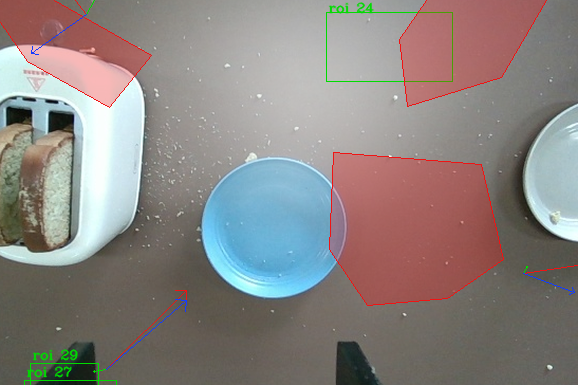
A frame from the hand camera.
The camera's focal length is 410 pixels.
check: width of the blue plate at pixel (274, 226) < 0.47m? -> Yes.
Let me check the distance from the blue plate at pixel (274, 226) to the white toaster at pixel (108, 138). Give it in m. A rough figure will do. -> Around 0.26m.
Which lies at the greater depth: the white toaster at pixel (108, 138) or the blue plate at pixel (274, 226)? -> The blue plate.
